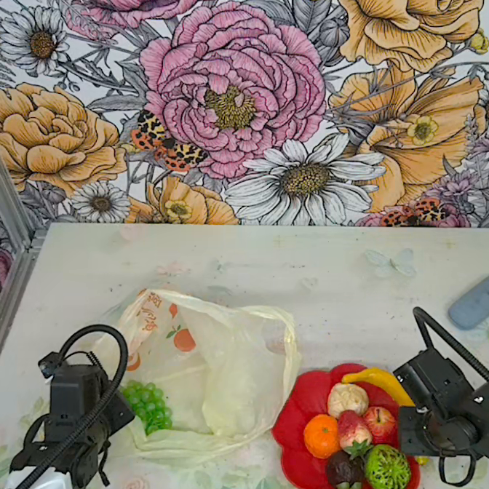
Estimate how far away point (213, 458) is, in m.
0.88
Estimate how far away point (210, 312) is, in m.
0.84
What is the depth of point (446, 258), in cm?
120.6
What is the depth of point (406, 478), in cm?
82.4
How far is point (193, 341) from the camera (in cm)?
92.3
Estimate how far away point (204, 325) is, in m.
0.90
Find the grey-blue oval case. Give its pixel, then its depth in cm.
(484, 298), 108.8 cm
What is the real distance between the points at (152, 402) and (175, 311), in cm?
15.6
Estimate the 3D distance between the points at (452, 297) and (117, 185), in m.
0.74
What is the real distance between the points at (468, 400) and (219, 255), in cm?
69.5
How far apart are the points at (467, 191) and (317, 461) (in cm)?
68.0
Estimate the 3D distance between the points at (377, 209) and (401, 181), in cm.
9.1
